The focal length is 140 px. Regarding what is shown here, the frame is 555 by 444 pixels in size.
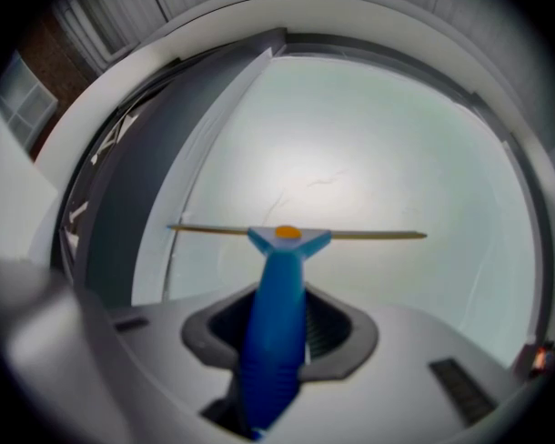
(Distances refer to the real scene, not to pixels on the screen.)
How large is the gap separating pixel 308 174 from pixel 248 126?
16.8cm

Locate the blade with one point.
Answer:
(378, 233)

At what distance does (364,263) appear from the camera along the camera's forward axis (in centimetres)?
14.4

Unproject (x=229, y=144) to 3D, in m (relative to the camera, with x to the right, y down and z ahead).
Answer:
(-0.090, -0.145, 0.226)

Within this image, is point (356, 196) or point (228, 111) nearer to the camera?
point (356, 196)

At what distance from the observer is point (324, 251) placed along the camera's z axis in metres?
0.154

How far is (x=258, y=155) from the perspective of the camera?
20.8 centimetres

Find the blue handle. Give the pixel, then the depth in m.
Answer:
(276, 323), 0.069 m

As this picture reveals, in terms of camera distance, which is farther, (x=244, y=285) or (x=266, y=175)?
(x=266, y=175)

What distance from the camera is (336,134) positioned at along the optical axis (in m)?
0.202

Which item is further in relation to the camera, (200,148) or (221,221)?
(200,148)

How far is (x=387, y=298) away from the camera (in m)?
0.127

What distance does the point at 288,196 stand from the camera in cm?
18.0

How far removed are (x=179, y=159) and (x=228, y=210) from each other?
112mm

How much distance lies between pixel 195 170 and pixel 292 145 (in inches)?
6.78

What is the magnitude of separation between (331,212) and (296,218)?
0.152 ft

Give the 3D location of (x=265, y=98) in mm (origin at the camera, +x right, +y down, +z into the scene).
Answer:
(-31, -299, 261)

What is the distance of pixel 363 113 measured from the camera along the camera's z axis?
0.697 ft

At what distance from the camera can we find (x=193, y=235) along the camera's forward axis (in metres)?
0.185
